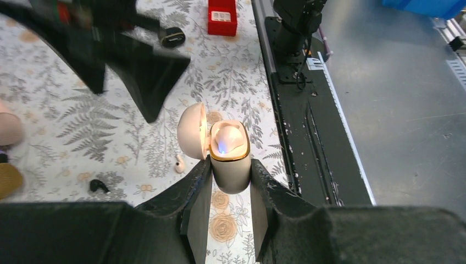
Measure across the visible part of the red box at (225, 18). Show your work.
Physical span ≈ 6.5 cm
Endpoints: (207, 18), (236, 18)
Span in the image = 236 − 207 = 29 px
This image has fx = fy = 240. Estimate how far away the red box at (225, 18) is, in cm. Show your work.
Depth = focal length × physical span / span in the image = 240 × 6.5 / 29 = 53.8 cm
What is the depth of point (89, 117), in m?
0.40
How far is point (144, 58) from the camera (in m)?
0.18
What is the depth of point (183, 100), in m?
0.44
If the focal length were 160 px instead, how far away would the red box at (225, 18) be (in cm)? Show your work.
Depth = focal length × physical span / span in the image = 160 × 6.5 / 29 = 35.9 cm
